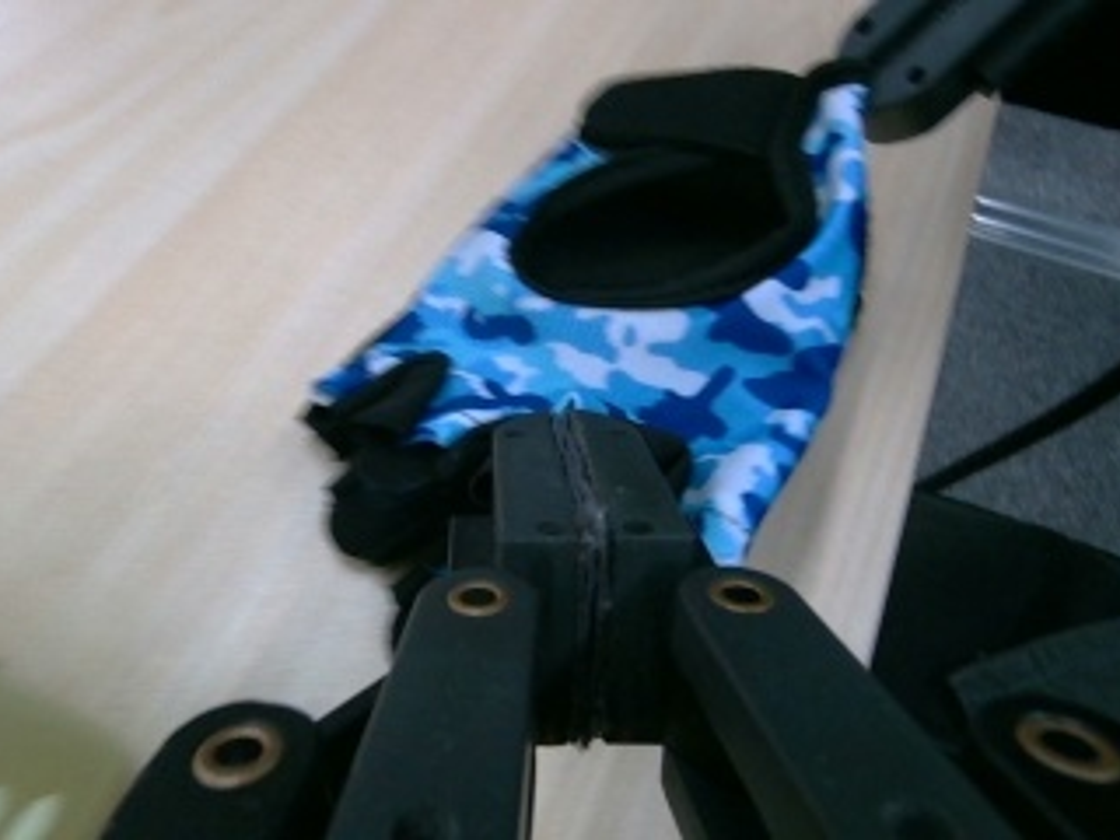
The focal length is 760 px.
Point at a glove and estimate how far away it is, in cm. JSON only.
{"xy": [638, 299], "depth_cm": 13.8}
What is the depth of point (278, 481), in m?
0.163
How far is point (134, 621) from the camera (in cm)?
14.7
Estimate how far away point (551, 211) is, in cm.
15.4
